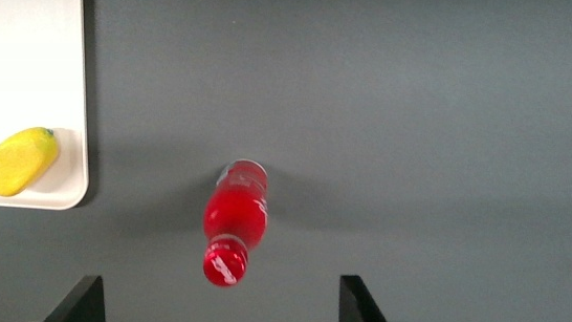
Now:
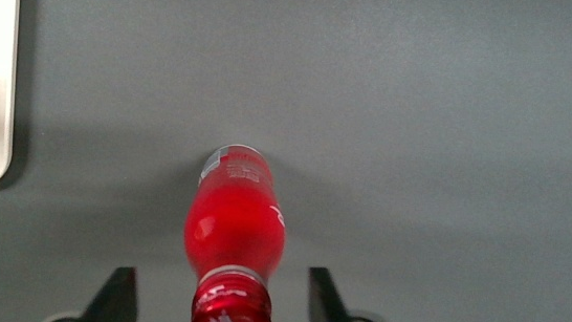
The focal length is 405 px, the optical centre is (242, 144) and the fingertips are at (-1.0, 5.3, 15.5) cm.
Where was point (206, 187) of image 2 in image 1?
[217, 191]
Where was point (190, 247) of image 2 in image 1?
[205, 226]
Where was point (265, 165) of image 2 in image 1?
[262, 174]
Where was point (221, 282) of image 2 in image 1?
[218, 242]
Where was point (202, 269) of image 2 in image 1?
[210, 236]
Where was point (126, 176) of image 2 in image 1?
[166, 188]
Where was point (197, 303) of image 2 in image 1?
[206, 254]
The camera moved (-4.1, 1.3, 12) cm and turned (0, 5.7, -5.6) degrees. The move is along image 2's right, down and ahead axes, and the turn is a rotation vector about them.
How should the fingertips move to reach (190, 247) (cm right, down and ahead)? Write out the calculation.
Match in image 1: (205, 226)
Lens distortion: small
Corrected for the turn = (205, 226) rotated by (0, -5.7, 5.6) degrees = (156, 221)
Shift in x = 156 - 190 = -34 px
Pixels from centre = 156 - 242 = -86 px
Depth = (focal length · move right - pixels from centre · move ahead) / shift = (405 · (-4.1) - (-86) · 12) / (-34) = (-1660.5 - (-1032)) / (-34) = -628.5 / (-34) = 18.5 cm
Right of the camera = (x - centre x) · depth / focal length = (190 - 242) · 18.5 / 405 = -2.4 cm
Down from the camera = (y - centre y) · depth / focal length = (247 - 144) · 18.5 / 405 = 4.7 cm
Offset = (right, down, depth) - fingertips = (-2.4, 4.7, 18.5) - (-1.0, 5.3, 15.5) = (-1.4, -0.6, 3.0) cm
Would closing now pinch that exact spot? no
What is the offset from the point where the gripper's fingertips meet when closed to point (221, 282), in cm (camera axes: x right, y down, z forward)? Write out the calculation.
Match in image 1: (218, 242)
Lens distortion: small
Corrected for the turn = (218, 242) rotated by (0, -5.7, 5.6) degrees = (168, 238)
Shift in x = 168 - 221 = -53 px
Pixels from centre = 168 - 242 = -74 px
Depth = (focal length · move right - pixels from centre · move ahead) / shift = (405 · (-4.1) - (-74) · 12) / (-53) = (-1660.5 - (-888)) / (-53) = -772.5 / (-53) = 14.6 cm
Right of the camera = (x - centre x) · depth / focal length = (221 - 242) · 14.6 / 405 = -0.8 cm
Down from the camera = (y - centre y) · depth / focal length = (282 - 144) · 14.6 / 405 = 5.0 cm
Offset = (right, down, depth) - fingertips = (-0.8, 5.0, 14.6) - (-1.0, 5.3, 15.5) = (0.2, -0.3, -0.9) cm
Would closing now pinch that exact spot? yes
